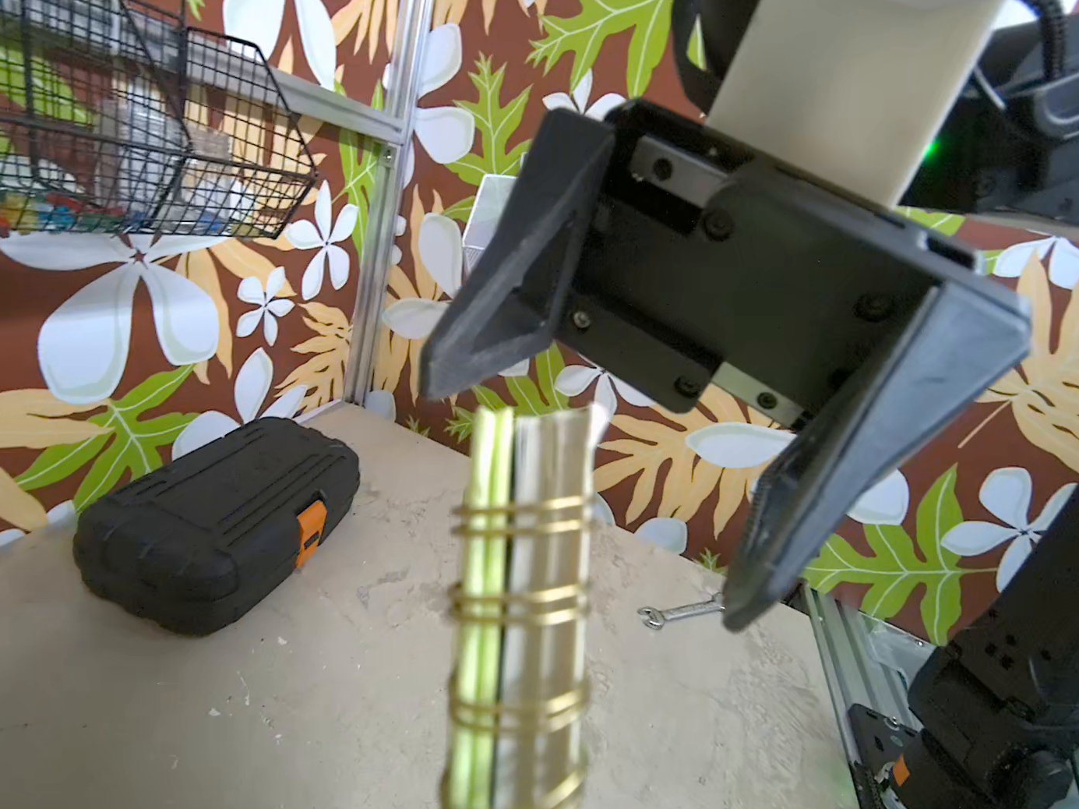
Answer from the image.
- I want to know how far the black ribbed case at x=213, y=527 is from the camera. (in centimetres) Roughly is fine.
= 40
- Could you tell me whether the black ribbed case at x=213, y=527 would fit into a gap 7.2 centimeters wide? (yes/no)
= No.
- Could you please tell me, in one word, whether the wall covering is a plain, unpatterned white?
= No
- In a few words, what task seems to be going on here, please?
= Handling a spiral-bound notebook-like object
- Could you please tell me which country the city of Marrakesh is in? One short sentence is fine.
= Marrakesh is in Morocco.
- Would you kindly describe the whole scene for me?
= A dark gripper with two angled jaws hangs over a light-coloured work surface, where a black case with an orange latch and a metal wrench are lying. In the foreground is a blurry, upright spiral-bound object with gold rings, and a black wire basket hangs at the upper left. The wall behind is covered in a brown pattern with white flowers and green and tan leaves.
